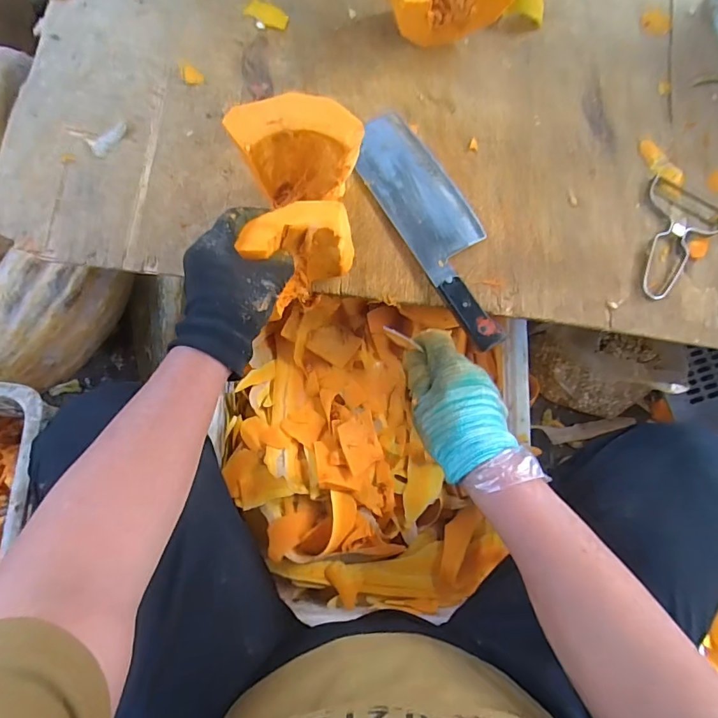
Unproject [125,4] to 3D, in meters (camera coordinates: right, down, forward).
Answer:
(-0.245, -0.371, 0.493)

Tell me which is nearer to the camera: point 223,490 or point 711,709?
point 711,709

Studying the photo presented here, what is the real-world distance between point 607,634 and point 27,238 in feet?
1.904

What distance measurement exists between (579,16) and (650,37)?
8.2 cm

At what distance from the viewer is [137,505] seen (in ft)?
0.888

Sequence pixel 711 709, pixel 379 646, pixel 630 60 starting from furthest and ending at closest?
pixel 630 60 > pixel 379 646 > pixel 711 709

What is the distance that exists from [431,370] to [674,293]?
0.308 metres

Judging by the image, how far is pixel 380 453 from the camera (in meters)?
0.541

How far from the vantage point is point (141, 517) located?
0.271 metres

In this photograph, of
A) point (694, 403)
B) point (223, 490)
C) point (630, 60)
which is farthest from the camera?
point (694, 403)

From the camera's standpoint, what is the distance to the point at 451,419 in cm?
35.5

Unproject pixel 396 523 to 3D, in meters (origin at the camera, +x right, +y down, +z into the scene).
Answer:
(0.042, 0.184, 0.526)

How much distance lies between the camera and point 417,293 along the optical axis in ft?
1.549

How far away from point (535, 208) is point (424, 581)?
417 millimetres

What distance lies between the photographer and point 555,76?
1.714 feet

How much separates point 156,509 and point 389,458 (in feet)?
1.020

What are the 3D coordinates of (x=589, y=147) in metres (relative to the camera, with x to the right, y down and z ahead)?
(0.249, -0.229, 0.509)

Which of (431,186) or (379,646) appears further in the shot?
(431,186)

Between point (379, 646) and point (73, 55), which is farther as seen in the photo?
point (73, 55)

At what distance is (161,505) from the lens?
0.935 feet

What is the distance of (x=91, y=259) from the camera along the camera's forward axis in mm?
463

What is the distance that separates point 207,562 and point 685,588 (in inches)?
13.81

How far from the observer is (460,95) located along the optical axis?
0.509 metres
